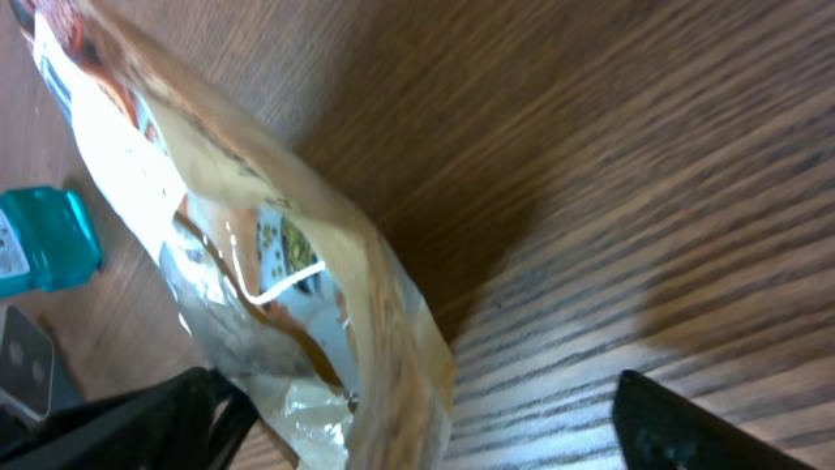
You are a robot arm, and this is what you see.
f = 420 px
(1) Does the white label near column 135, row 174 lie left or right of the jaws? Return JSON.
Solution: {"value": "left"}
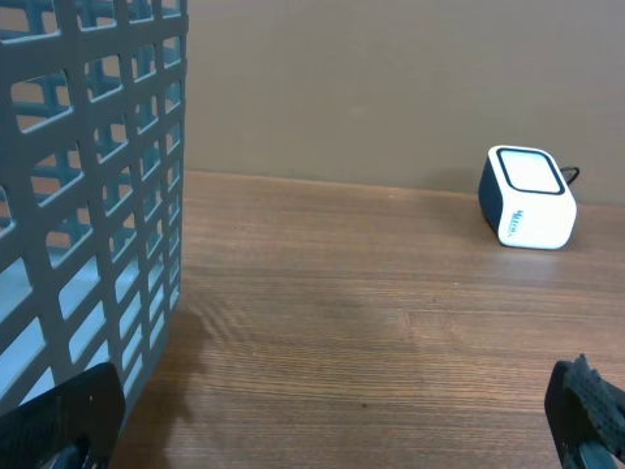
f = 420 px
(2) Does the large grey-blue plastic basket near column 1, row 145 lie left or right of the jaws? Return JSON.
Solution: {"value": "left"}
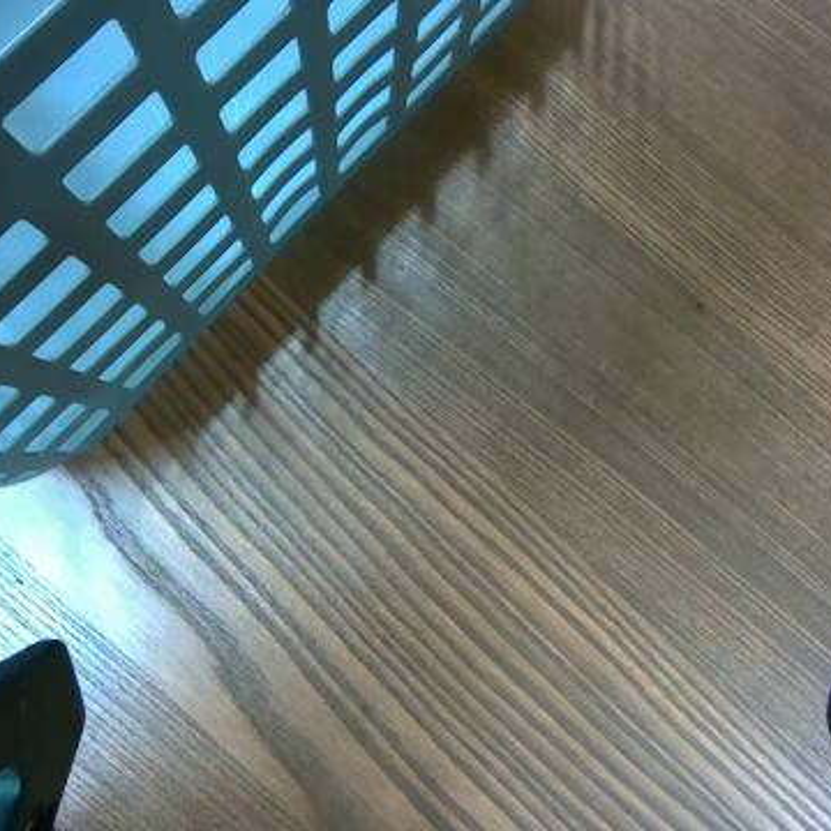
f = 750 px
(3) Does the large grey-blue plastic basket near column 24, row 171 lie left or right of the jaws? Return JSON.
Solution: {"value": "left"}
